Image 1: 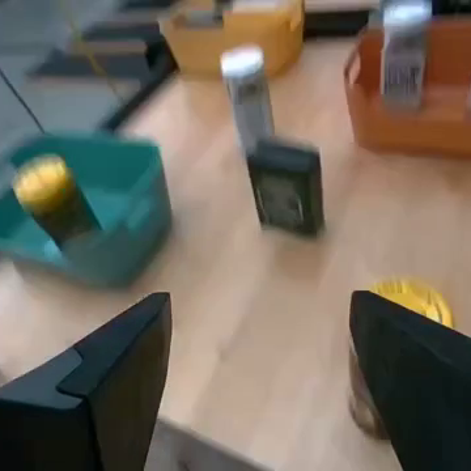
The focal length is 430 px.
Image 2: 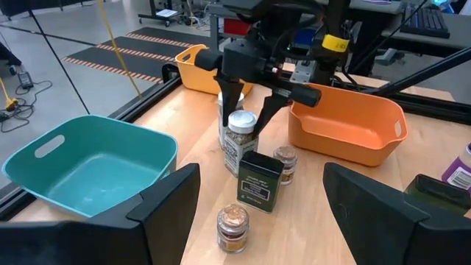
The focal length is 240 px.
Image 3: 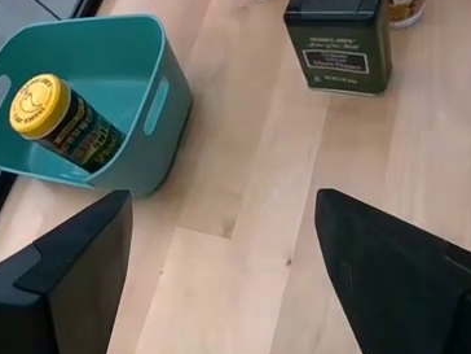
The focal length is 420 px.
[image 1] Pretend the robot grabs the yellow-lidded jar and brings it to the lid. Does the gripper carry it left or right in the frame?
right
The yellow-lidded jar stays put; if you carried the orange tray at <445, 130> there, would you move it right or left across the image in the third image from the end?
left
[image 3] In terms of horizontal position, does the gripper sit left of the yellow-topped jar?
Nope
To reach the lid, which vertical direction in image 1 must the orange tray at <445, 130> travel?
down
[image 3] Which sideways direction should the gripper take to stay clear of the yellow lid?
right
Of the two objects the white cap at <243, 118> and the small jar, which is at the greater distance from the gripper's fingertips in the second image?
white cap
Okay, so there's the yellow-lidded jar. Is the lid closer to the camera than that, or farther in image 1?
closer
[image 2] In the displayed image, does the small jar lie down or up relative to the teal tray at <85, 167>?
down
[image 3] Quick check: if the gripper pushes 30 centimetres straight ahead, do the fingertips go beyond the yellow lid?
Yep
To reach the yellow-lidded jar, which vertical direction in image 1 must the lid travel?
up
